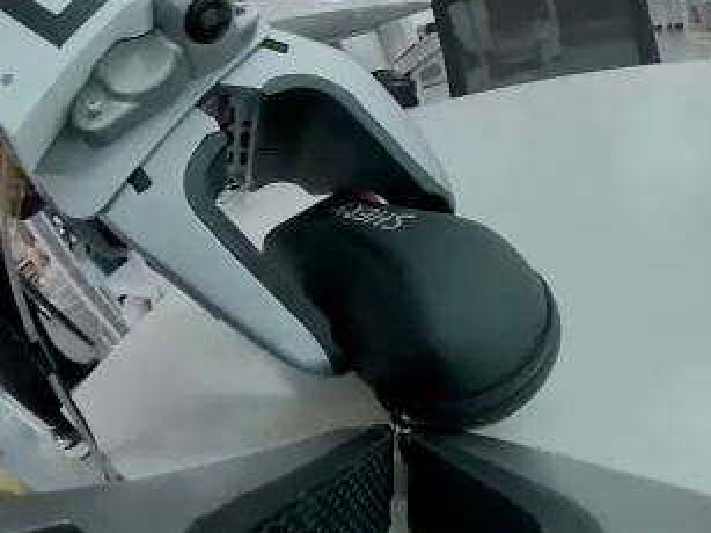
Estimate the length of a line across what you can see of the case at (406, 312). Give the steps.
Real size ≈ 6.9 cm
Endpoints: (347, 357), (504, 239)
Apparent size = √((504 − 347)² + (357 − 239)²) = 196 px
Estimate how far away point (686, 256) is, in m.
0.14
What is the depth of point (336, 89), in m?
0.14
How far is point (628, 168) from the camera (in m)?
0.22
